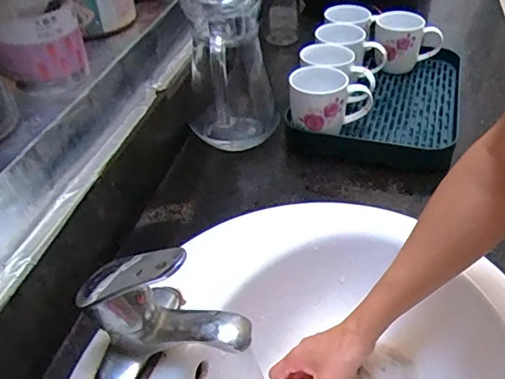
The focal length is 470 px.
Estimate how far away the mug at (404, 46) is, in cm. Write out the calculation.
Edges: (374, 39), (443, 39)
True size ≈ 11.9 cm
Size in pixels = 443 − 374 = 69 px
Distance = focal length × true size / size in pixels = 470 × 11.9 / 69 = 81.1 cm
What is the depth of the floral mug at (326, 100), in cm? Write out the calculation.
Edges: (289, 100), (373, 100)
True size ≈ 11.9 cm
Size in pixels = 373 − 289 = 84 px
Distance = focal length × true size / size in pixels = 470 × 11.9 / 84 = 66.6 cm
